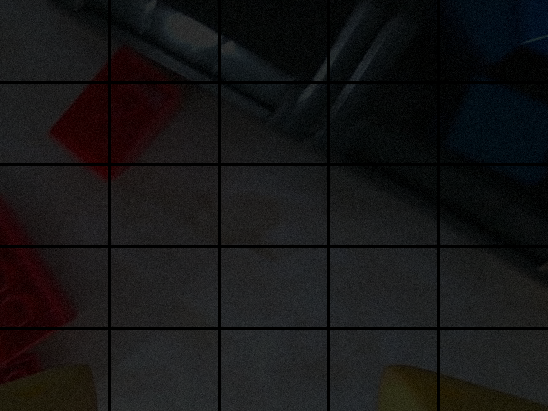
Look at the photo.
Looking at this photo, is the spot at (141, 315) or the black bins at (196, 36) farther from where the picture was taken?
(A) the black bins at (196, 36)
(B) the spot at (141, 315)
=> B
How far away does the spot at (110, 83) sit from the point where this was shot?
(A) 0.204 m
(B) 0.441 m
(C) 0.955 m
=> A
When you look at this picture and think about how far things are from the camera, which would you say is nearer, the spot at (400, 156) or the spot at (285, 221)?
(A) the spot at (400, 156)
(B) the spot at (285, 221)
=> A
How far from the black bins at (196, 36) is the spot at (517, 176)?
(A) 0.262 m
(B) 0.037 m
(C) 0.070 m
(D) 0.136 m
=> D
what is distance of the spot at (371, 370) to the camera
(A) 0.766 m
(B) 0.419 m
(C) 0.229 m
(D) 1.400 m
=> C
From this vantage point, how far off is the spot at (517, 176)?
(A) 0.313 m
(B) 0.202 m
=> B
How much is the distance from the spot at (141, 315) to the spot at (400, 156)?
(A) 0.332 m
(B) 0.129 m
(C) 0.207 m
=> B
